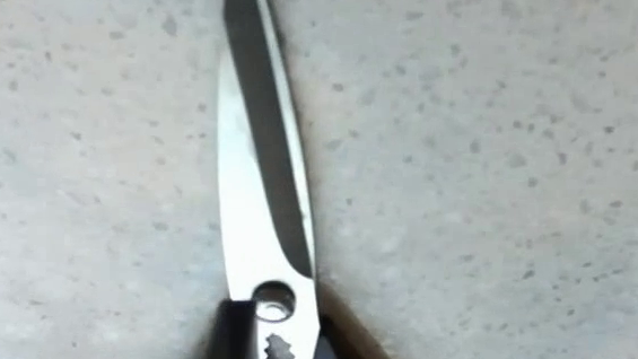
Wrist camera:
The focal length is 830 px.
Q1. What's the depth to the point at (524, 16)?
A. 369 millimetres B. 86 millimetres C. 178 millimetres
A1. C.

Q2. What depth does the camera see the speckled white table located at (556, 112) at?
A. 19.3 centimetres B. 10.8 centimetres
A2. A.

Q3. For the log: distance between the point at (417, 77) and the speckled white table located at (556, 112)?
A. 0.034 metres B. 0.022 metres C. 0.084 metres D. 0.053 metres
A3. A.

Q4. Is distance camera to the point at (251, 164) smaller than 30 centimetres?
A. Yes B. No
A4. A.

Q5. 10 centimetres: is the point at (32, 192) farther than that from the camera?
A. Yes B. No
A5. A.

